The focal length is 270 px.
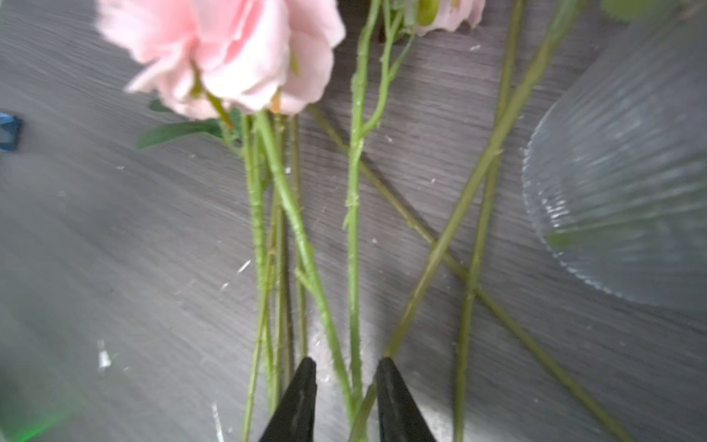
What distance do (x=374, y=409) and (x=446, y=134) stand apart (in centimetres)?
12.8

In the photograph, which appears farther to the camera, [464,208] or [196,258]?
[196,258]

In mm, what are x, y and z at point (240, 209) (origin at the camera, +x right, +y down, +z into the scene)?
(-68, -7, 162)

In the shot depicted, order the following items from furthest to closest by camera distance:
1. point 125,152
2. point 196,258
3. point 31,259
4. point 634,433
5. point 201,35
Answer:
1. point 31,259
2. point 125,152
3. point 196,258
4. point 634,433
5. point 201,35

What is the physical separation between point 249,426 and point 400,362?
9.1 centimetres

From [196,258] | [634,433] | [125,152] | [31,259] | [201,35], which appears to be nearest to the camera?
[201,35]

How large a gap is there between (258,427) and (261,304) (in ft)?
0.207

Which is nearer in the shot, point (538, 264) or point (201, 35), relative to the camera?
point (201, 35)

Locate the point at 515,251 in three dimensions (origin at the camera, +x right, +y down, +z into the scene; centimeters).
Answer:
(7.0, 1.2, 11.9)

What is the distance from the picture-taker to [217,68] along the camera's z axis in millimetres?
76

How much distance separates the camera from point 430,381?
4.88 inches

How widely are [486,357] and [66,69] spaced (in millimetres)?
376

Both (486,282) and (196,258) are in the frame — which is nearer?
(486,282)

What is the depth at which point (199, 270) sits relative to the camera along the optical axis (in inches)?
6.58

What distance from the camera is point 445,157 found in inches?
5.13

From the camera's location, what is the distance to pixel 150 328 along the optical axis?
175mm

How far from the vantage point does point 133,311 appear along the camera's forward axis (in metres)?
0.181

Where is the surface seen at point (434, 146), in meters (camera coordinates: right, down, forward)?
(0.039, -0.034, 0.132)

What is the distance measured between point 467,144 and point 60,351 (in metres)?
0.309

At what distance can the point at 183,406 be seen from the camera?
0.162 meters

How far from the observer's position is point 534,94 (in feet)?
0.399

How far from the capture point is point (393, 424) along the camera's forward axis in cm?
6.8

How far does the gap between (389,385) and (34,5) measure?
446mm
